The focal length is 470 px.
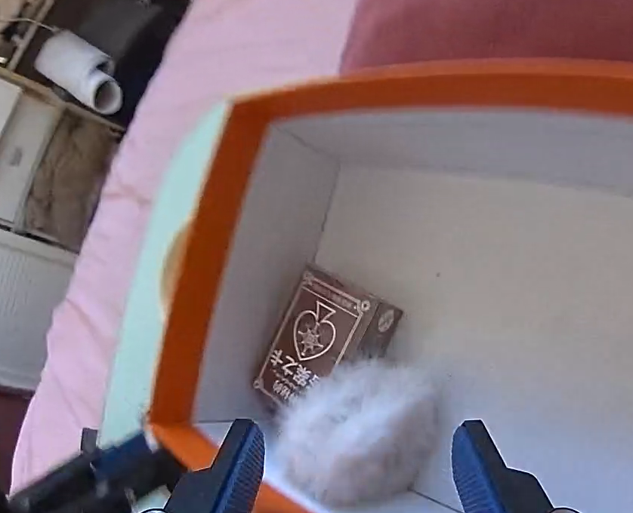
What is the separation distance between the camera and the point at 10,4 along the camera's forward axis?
79.7 centimetres

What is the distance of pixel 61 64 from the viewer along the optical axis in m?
0.954

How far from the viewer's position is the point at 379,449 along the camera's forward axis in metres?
0.126

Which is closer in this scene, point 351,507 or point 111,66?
point 351,507

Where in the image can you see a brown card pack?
(326, 338)

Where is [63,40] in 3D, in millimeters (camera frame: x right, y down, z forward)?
(-621, -544, 924)

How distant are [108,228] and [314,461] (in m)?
0.375

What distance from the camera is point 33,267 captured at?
1.223 meters

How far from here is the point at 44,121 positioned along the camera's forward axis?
1039 mm

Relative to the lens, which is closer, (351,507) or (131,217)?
(351,507)

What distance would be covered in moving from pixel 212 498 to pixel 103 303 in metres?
0.397

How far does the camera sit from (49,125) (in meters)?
1.052

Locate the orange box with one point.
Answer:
[545, 89]

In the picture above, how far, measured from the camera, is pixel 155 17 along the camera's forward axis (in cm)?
97.0

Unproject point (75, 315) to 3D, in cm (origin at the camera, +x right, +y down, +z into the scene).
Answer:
(-26.3, 5.7, 45.3)

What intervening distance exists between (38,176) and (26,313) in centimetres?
44.2

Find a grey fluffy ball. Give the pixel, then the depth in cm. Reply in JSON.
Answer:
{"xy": [360, 440], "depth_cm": 12.6}

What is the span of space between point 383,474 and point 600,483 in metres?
0.066

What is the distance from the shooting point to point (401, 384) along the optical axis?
14.3 cm
